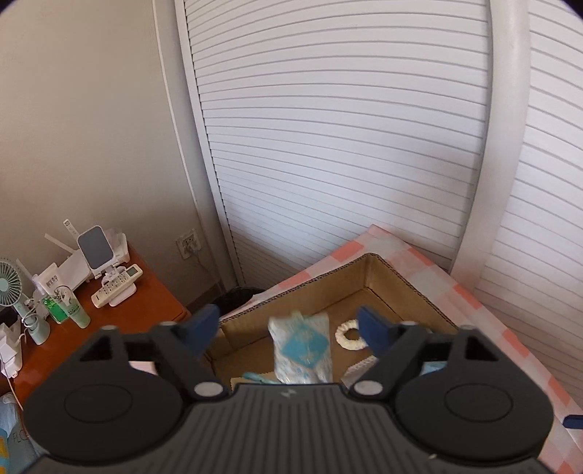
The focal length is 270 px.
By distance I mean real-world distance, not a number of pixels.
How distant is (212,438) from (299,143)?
0.552 m

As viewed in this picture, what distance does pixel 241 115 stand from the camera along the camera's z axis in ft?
1.971

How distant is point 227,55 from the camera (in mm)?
512

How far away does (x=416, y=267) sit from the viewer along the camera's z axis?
408 millimetres

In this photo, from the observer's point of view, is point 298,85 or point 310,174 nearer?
point 298,85

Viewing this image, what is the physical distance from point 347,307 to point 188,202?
700 mm

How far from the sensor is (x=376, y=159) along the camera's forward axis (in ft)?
1.424

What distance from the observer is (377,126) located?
39.7 cm

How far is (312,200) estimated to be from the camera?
59.9 cm

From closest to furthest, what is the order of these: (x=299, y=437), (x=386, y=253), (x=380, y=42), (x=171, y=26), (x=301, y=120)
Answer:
(x=299, y=437), (x=380, y=42), (x=386, y=253), (x=301, y=120), (x=171, y=26)

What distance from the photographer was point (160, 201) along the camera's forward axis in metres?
0.790

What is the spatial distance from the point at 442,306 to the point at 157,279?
54.9 centimetres

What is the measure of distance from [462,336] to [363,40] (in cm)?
42.5

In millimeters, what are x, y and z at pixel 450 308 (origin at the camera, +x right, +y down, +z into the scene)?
(234, 91, 333)

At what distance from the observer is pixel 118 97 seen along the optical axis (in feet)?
1.819

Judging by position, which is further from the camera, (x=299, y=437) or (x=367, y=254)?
(x=367, y=254)

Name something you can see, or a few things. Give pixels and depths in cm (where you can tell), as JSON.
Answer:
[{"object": "wooden side table", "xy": [145, 291], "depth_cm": 51.6}, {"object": "white ring", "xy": [349, 335]}, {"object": "box", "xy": [302, 352]}]

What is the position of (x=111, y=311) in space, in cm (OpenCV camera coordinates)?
(-37.5, 14.1, 47.6)
